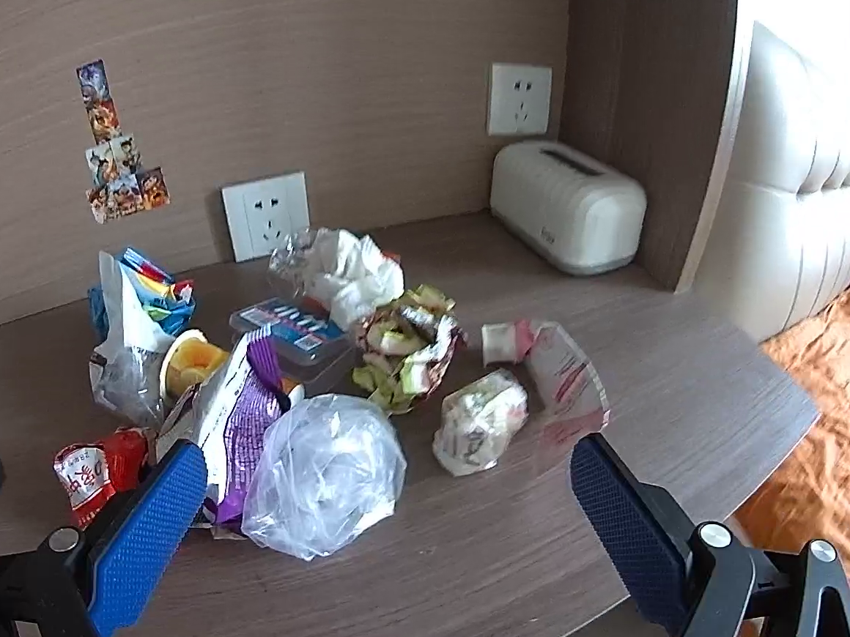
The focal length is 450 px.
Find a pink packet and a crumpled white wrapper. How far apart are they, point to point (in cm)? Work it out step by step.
Pink packet: at (562, 377), depth ≈ 28.4 cm
Crumpled white wrapper: at (481, 418), depth ≈ 23.8 cm
Difference across the image ≈ 6.7 cm
Depth difference = 28.4 - 23.8 = 4.6 cm
Straight-line distance = √(difference across the image² + depth difference²) = √(6.7² + 4.6²) = 8.1 cm
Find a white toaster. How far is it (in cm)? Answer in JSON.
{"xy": [569, 212], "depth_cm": 38.9}
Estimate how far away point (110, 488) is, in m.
0.18
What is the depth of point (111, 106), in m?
0.32
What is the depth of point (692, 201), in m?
0.35
